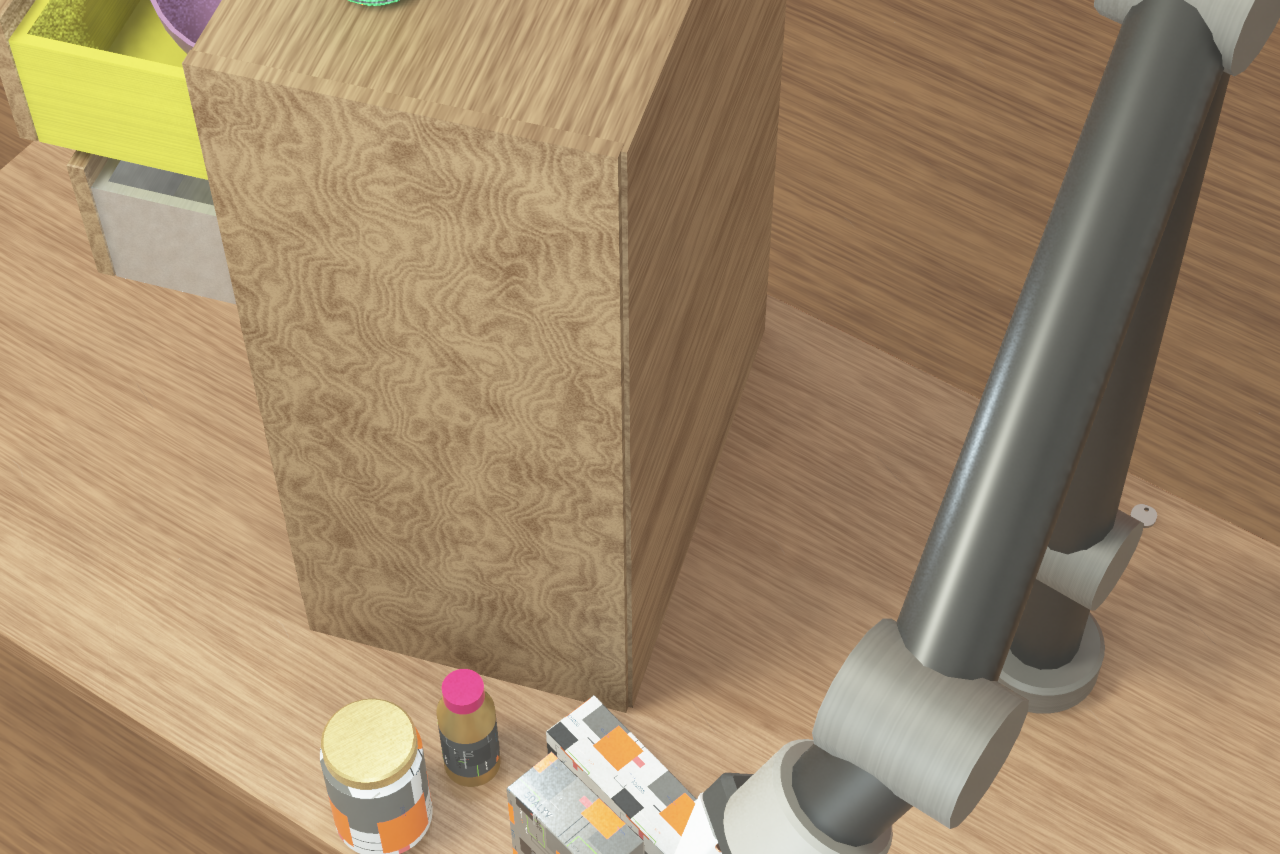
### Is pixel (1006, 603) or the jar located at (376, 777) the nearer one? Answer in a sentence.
Between the jar located at (376, 777) and pixel (1006, 603), the nearer to the camera turns out to be pixel (1006, 603).

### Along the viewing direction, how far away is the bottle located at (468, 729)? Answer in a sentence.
The image puts the bottle located at (468, 729) at a depth of 1.60 metres.

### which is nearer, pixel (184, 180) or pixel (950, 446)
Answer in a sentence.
In the depth comparison of pixel (184, 180) and pixel (950, 446), the closer one is pixel (184, 180).

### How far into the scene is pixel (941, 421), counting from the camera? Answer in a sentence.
The camera sees pixel (941, 421) at a depth of 1.86 metres.

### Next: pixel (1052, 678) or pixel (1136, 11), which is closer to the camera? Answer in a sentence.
Between pixel (1052, 678) and pixel (1136, 11), the one closer to the camera is pixel (1136, 11).

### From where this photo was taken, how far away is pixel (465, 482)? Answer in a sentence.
Seen from the camera, pixel (465, 482) lies at a depth of 1.51 metres.

